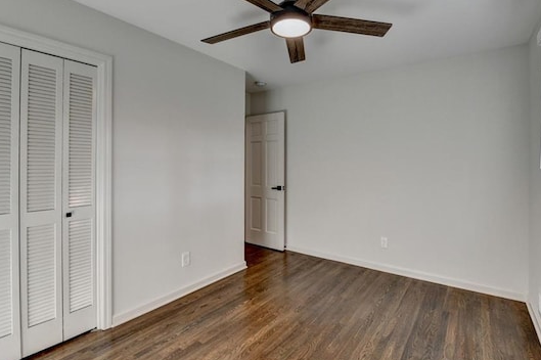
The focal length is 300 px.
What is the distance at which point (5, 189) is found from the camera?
1.92 meters

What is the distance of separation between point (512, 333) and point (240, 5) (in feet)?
10.3

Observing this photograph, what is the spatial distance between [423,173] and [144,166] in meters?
2.83

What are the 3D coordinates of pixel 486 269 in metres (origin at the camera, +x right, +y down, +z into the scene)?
(2.13, 0.88, 2.89)

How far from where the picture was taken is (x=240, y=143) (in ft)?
11.6

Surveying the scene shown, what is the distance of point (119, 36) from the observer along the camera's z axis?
7.83ft

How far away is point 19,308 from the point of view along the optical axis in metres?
2.01

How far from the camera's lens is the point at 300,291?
3.00m

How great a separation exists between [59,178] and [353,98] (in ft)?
10.1

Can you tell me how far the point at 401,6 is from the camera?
2040 millimetres

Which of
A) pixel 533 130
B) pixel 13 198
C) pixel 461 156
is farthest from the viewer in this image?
pixel 461 156

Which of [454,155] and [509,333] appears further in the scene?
[454,155]

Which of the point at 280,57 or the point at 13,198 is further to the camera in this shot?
the point at 280,57

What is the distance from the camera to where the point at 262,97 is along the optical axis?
179 inches

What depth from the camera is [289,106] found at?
4.22 m

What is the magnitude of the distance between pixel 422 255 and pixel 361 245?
70cm

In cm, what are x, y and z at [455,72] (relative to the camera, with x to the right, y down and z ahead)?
(192, -112, 295)

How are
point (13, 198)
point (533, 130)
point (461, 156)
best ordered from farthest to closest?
point (461, 156) > point (533, 130) > point (13, 198)

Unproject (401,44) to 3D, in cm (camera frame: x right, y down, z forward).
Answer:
(123, -127, 268)

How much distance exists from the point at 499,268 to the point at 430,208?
811mm

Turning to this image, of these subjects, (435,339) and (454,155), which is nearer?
(435,339)

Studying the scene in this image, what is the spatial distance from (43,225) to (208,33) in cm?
192

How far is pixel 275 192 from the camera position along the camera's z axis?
14.4ft
